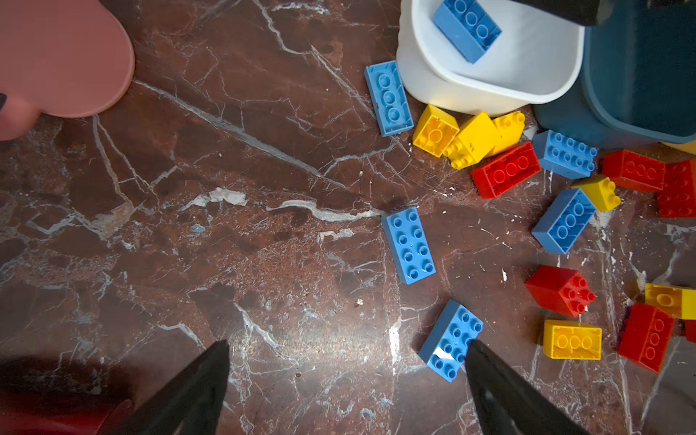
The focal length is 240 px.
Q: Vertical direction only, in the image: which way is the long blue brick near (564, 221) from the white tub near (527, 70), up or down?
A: down
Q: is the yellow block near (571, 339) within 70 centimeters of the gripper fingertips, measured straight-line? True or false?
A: true
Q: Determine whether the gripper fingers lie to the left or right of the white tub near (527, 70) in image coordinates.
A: left
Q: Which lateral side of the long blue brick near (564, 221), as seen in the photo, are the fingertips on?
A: left
